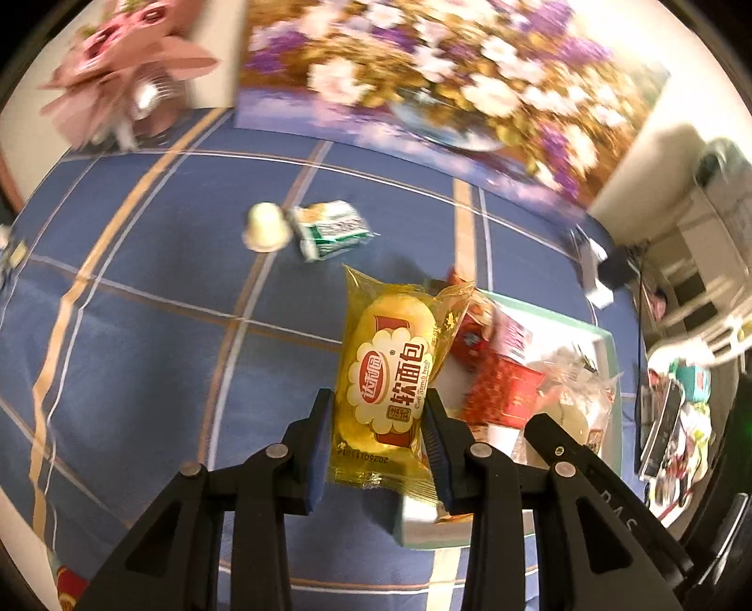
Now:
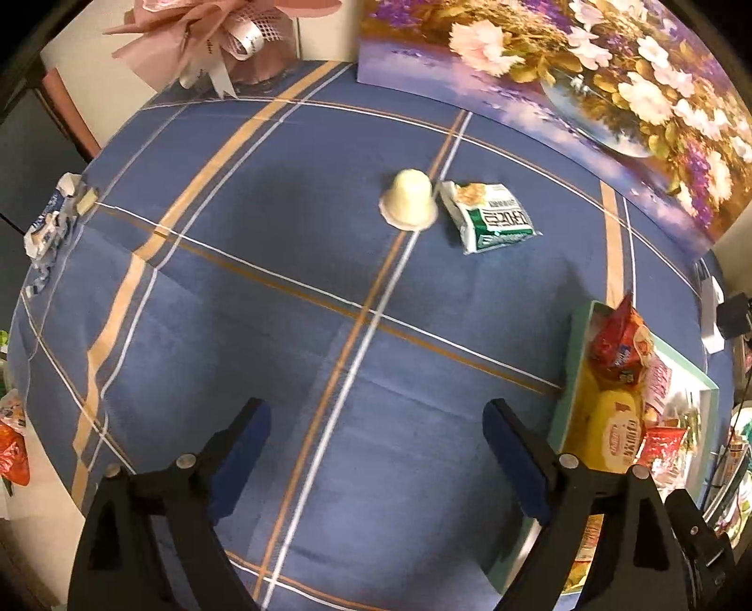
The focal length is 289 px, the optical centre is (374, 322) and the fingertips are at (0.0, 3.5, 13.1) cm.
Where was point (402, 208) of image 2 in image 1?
[259, 235]
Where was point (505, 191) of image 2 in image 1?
[345, 205]
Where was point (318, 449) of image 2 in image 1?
[213, 433]
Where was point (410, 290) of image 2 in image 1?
[269, 298]
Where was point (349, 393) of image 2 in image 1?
[231, 384]
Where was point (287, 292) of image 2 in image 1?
[179, 314]
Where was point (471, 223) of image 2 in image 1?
[311, 237]
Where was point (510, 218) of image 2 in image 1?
[346, 226]
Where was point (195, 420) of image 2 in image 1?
[124, 429]
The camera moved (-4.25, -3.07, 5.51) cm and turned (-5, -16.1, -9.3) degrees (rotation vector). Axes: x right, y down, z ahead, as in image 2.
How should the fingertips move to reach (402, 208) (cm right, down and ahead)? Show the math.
In image 1: (259, 235)
Lens distortion: too large to triangulate
Depth by eye ≈ 21.0 cm
Right of the camera ≈ 2.2 cm
Down from the camera ≈ -8.8 cm
Offset = (right, down, depth) - fingertips = (2.2, -8.8, 21.0) - (0.0, 3.5, 13.1) = (2.2, -12.3, 7.9) cm
Between the fingers? no
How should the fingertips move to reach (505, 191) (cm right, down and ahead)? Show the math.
In image 1: (345, 205)
Lens distortion: too large to triangulate
Depth by eye ≈ 20.6 cm
Right of the camera ≈ 11.0 cm
Down from the camera ≈ -11.0 cm
Offset = (right, down, depth) - fingertips = (11.0, -11.0, 20.6) - (0.0, 3.5, 13.1) = (11.0, -14.5, 7.5) cm
Between the fingers? no
